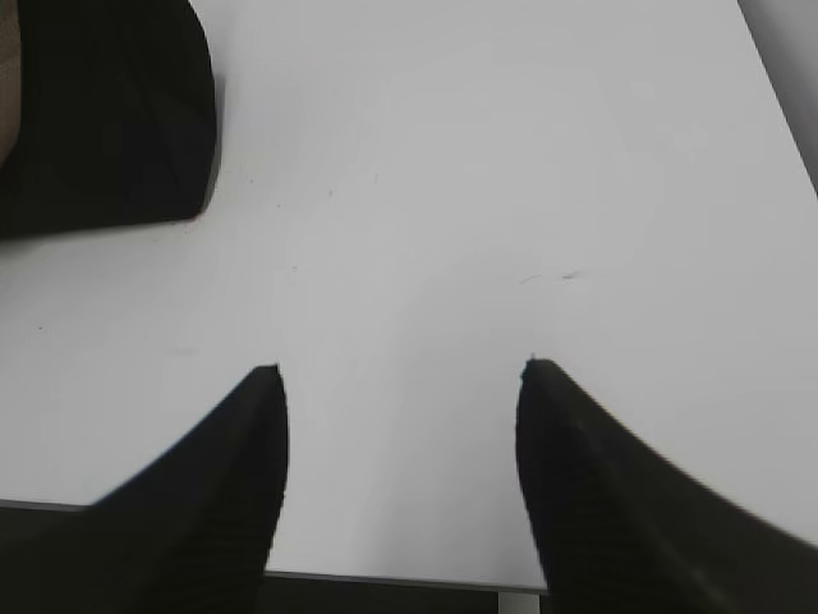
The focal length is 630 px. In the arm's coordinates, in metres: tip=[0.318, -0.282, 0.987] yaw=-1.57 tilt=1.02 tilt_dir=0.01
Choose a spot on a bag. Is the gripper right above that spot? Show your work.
Bag: at (104, 115)
Going straight down, the gripper lands at: (406, 596)
Offset right in the image ≈ -0.175 m
Offset up in the image ≈ 0.246 m
Image right, in the arm's axes = (cos(yaw), sin(yaw)) = (cos(-1.57), sin(-1.57)) = (0.001, -1.000)
Image up, in the arm's axes = (-sin(yaw), cos(yaw)) = (1.000, 0.001)
Move = offset right × image right + offset up × image up = -0.175 × (0.001, -1.000) + 0.246 × (1.000, 0.001) = (0.246, 0.175) m
Goal = tip + move = (0.318, -0.282) + (0.246, 0.175) = (0.564, -0.107) m
Length of the move = √(0.246² + 0.175²) = 0.302 m
Lined up (within 0.02 m)? 0.302 ≥ 0.02, so no
